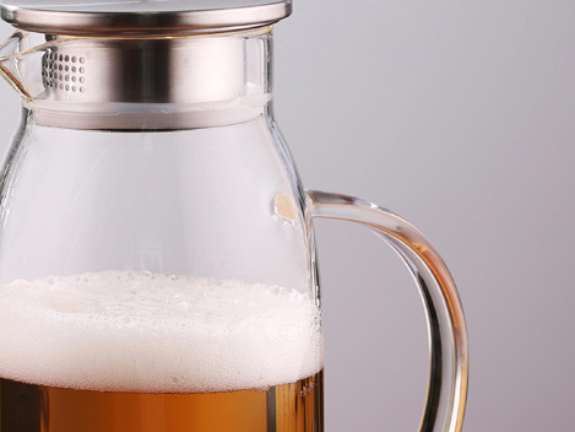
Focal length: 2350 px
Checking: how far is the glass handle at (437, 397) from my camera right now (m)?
Roughly 0.755 m

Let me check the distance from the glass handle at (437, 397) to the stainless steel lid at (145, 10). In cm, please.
Roughly 16.6 cm

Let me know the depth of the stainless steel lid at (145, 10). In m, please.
Roughly 0.679 m

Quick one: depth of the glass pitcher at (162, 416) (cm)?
Roughly 70.1 cm

